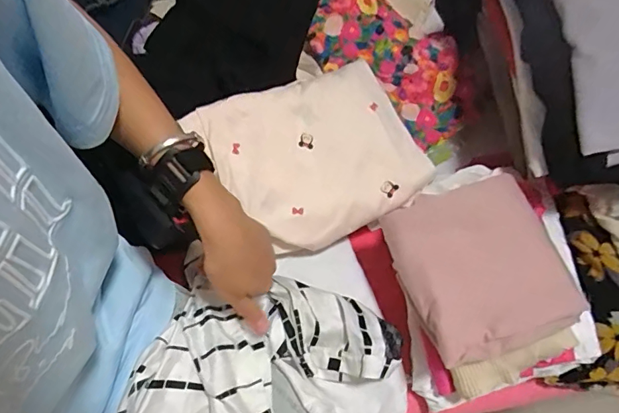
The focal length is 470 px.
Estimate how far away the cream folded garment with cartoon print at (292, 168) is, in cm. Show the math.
Edges: (238, 94), (334, 244)
Actual size ≈ 21.3 cm
Size in the image = √((334 − 238)² + (244 − 94)²) = 178 px
Distance from the camera = focal length × actual size / size in the image = 470 × 21.3 / 178 = 56.2 cm
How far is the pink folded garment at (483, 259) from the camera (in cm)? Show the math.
Edges: (428, 192), (514, 351)
Actual size ≈ 19.2 cm
Size in the image = √((514 − 428)² + (351 − 192)²) = 181 px
Distance from the camera = focal length × actual size / size in the image = 470 × 19.2 / 181 = 49.9 cm
